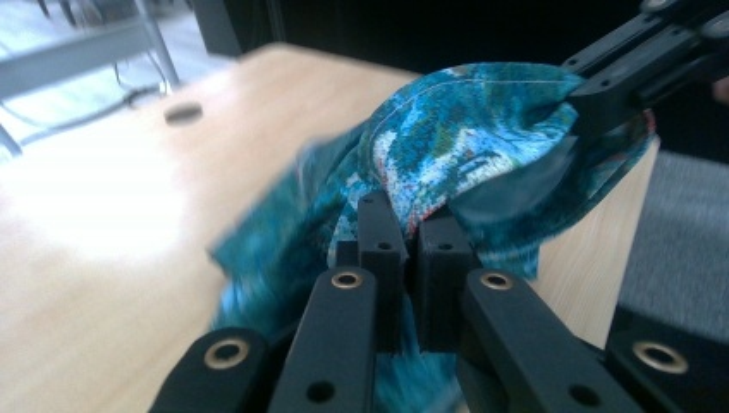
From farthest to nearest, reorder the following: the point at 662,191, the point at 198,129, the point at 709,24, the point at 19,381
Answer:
the point at 662,191, the point at 198,129, the point at 19,381, the point at 709,24

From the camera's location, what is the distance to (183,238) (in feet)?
1.047

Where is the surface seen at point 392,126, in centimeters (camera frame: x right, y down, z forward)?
(1.0, -2.6, 12.3)

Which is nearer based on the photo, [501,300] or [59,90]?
[501,300]

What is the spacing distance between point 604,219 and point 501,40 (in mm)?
874

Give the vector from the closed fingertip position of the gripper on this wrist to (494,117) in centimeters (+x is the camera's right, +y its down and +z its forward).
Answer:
(3.6, -3.8, 2.0)

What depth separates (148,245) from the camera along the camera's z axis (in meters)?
0.314

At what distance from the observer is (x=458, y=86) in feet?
0.412

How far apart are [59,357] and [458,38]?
1.171 metres

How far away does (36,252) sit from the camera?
0.316m

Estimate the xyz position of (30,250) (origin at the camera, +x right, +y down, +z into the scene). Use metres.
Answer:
(-0.286, 0.038, 0.317)

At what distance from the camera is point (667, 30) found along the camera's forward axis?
12.2cm

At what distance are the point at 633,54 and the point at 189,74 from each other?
2419 millimetres

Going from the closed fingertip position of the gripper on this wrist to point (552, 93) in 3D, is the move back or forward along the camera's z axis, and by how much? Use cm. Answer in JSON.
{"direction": "forward", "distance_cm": 1.9}

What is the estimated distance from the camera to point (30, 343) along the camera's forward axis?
252mm

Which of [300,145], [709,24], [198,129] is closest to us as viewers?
[709,24]

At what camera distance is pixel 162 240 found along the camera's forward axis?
31.8cm

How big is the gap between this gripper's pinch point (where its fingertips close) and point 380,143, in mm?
29

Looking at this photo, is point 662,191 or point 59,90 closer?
point 662,191

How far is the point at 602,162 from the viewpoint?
152 millimetres

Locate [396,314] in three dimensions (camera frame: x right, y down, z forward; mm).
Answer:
(7, 24, 82)

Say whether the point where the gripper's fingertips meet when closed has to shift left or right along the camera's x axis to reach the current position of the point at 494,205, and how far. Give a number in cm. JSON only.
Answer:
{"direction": "right", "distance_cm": 3.5}

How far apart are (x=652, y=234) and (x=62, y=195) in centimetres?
139.3

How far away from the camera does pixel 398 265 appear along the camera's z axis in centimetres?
8.0

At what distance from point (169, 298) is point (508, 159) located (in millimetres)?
257

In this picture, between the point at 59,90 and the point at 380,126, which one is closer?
the point at 380,126

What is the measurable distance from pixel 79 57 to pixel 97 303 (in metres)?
1.793
